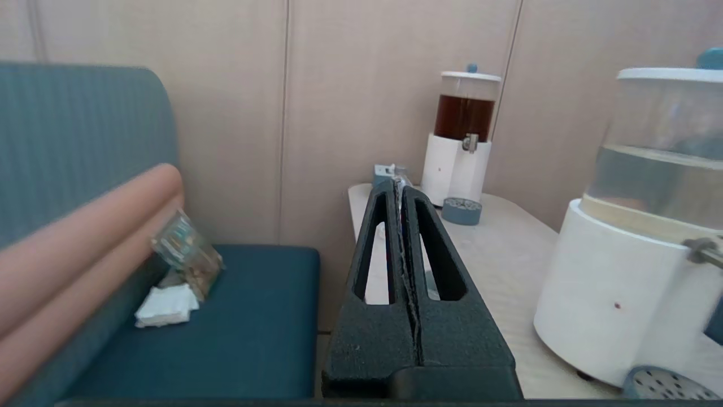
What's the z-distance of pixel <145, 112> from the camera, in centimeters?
About 110.3 cm from the camera.
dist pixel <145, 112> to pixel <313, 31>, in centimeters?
About 61.9 cm.
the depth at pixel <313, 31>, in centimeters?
Roughly 130.0 cm from the viewpoint.
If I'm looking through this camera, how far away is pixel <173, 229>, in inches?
45.3 in, roughly.
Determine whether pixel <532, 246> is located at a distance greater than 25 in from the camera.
Yes.
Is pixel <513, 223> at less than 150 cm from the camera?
Yes.
